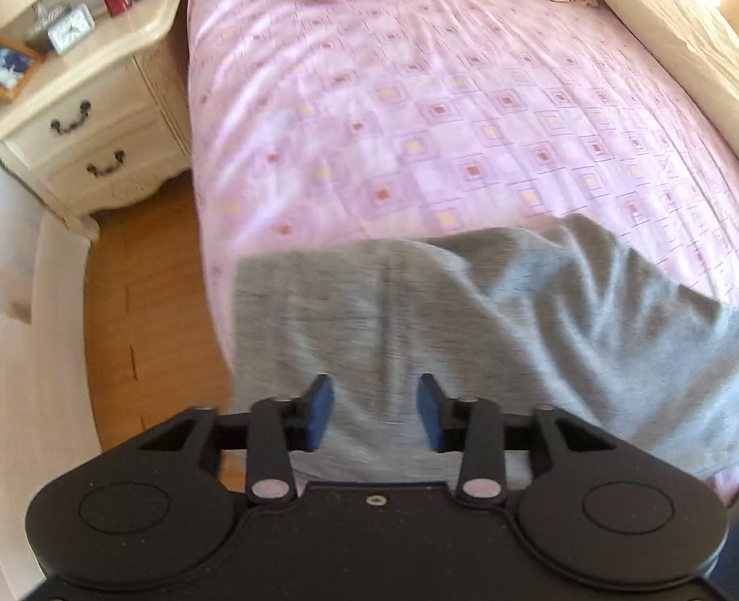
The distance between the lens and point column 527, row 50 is 14.7 in.
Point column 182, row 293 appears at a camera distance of 31.7 in.
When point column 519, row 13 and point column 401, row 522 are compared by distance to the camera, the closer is point column 401, row 522.
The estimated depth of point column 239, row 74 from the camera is 13.4 in.
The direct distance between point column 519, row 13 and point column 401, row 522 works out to 27.0 in.
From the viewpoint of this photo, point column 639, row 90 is 14.7 in away.
